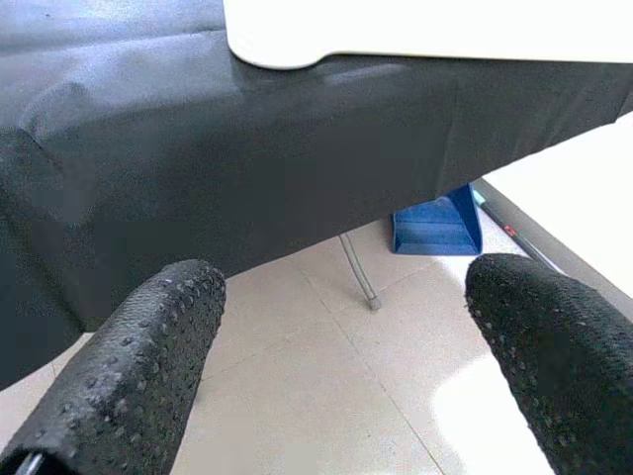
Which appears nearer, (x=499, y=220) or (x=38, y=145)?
(x=38, y=145)

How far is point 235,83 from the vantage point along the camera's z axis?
22.3 cm

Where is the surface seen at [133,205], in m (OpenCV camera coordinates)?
(-0.101, -0.017, 0.220)

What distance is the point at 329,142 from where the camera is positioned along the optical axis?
0.256m

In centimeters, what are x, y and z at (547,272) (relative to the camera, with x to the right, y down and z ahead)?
(4.6, 0.7, 8.1)

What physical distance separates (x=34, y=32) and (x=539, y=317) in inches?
11.73

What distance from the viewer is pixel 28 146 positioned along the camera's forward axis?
0.187m

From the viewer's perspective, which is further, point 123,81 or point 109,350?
point 123,81

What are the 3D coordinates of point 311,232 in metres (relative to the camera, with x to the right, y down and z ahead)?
(-0.006, -0.004, 0.305)

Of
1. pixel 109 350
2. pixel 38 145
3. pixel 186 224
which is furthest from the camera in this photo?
pixel 186 224

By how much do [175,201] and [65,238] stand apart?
2.34 inches

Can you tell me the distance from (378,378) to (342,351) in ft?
0.302

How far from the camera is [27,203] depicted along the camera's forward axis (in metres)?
0.195

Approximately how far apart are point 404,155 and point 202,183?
148mm

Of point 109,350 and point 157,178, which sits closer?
point 109,350

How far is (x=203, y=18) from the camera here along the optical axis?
269mm

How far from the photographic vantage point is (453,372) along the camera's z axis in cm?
87.2

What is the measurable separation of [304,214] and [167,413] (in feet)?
0.739

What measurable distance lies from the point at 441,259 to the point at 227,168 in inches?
36.60

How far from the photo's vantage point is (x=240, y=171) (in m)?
0.239

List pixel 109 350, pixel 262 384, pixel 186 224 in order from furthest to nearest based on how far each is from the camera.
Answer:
pixel 262 384, pixel 186 224, pixel 109 350

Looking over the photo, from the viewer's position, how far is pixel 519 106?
0.327 metres

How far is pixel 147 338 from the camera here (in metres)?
0.066
